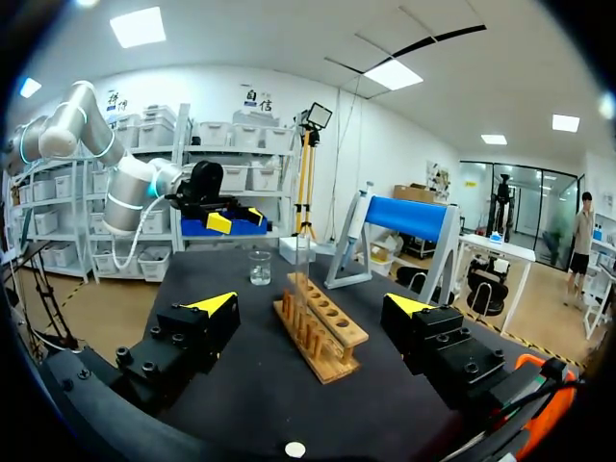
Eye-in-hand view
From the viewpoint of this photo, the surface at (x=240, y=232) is 6.0 ft away.
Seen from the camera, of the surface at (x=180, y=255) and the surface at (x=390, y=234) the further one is the surface at (x=390, y=234).
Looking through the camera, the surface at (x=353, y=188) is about 10.0 ft away.
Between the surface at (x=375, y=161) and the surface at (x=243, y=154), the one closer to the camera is the surface at (x=243, y=154).
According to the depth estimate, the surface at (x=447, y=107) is 7.9 ft from the camera.
